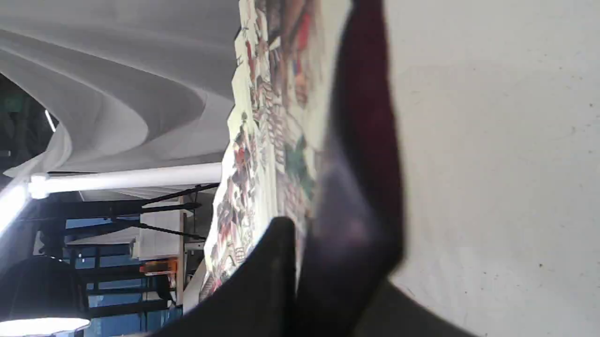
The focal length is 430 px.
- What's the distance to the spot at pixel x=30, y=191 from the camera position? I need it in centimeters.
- The spot at pixel x=30, y=191 sits about 52.8 centimeters away.
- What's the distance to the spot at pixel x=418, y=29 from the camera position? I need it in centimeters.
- The spot at pixel x=418, y=29 sits about 26.8 centimeters away.
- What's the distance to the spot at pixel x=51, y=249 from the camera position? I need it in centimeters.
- The spot at pixel x=51, y=249 sits about 351.7 centimeters away.
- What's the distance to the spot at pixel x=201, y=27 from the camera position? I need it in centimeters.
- The spot at pixel x=201, y=27 sits about 161.1 centimeters away.
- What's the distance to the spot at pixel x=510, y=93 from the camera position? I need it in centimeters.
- The spot at pixel x=510, y=93 sits about 19.9 centimeters away.
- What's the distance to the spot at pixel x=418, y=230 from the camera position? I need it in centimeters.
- The spot at pixel x=418, y=230 sits about 26.0 centimeters away.
